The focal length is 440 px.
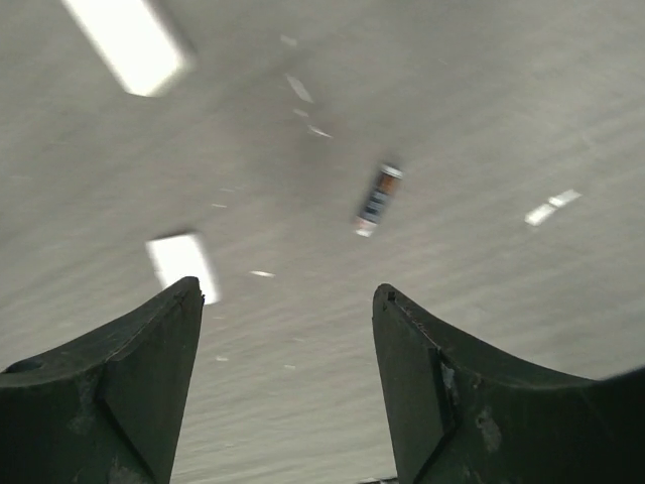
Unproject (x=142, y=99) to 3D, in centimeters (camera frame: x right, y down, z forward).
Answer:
(-11.1, -8.8, 26.1)

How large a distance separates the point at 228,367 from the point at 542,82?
26.3 cm

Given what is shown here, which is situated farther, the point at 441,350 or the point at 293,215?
the point at 293,215

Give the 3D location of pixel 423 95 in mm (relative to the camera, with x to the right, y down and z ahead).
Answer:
(53, -78, 234)

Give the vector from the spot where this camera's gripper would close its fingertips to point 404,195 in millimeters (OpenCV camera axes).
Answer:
(59, -44, 104)

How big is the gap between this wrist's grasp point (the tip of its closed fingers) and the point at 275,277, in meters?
0.136

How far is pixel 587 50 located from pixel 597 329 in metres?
0.151

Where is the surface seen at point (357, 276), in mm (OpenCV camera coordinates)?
(21, 22, 273)

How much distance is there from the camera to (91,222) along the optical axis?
0.966 feet

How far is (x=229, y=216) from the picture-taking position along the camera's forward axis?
10.83 inches

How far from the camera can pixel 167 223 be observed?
0.285 meters

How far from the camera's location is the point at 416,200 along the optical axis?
25.3 centimetres

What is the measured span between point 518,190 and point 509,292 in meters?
0.061

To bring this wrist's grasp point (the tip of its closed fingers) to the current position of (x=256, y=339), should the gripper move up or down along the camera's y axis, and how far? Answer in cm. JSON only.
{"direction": "down", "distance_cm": 5.0}

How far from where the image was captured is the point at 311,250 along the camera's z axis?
0.273 metres

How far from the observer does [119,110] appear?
0.265 meters

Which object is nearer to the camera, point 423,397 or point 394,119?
point 423,397

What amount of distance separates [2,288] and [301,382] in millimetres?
249

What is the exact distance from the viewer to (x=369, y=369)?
29.3 cm

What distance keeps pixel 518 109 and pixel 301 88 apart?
114 mm

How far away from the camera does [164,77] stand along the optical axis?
0.761 ft

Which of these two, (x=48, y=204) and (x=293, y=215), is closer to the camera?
(x=293, y=215)

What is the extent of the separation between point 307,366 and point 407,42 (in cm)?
20.9

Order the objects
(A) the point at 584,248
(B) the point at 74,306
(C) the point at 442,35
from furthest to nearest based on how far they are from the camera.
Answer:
(B) the point at 74,306 > (A) the point at 584,248 > (C) the point at 442,35

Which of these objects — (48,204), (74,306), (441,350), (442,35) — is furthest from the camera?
(74,306)

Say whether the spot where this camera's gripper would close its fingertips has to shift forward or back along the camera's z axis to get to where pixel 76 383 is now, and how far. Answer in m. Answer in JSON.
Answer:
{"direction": "back", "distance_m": 0.085}

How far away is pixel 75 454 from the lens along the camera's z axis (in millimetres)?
63
